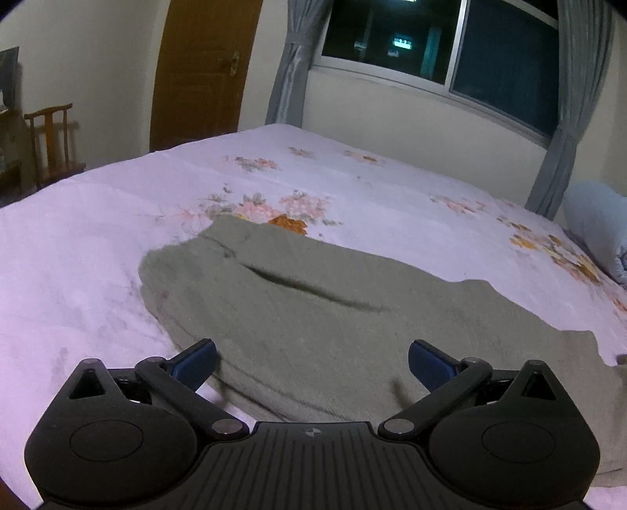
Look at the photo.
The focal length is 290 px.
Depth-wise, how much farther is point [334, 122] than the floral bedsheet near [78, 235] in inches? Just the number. 50.8
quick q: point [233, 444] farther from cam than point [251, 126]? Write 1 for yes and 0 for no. 0
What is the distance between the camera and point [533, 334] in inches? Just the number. 10.0
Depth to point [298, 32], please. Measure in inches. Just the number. 48.2
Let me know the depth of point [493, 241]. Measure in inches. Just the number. 20.3
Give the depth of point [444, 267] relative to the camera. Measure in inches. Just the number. 14.7
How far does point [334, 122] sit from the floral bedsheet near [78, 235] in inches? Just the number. 62.2
